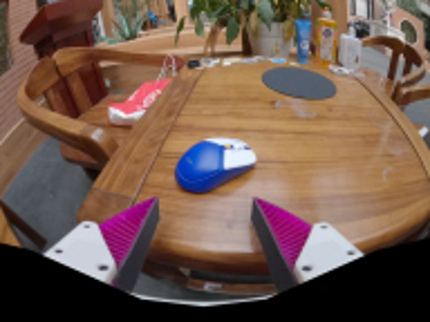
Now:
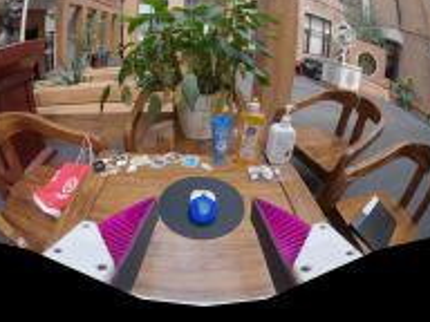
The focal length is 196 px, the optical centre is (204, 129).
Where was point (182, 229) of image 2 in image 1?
[290, 92]
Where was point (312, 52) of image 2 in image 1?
[359, 14]
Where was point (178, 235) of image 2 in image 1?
[288, 96]
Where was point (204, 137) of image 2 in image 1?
hidden
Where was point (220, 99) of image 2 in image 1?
[291, 25]
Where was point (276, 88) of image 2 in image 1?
hidden
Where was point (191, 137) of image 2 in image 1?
hidden
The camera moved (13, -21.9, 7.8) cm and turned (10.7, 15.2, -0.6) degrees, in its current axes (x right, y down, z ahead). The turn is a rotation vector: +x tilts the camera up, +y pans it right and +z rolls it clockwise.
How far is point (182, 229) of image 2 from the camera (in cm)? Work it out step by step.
Match in image 1: (290, 92)
Lens distortion: too large to triangulate
Depth ≈ 38.9 cm
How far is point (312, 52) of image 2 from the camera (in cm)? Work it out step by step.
Match in image 1: (359, 14)
Lens distortion: too large to triangulate
Depth ≈ 658.1 cm
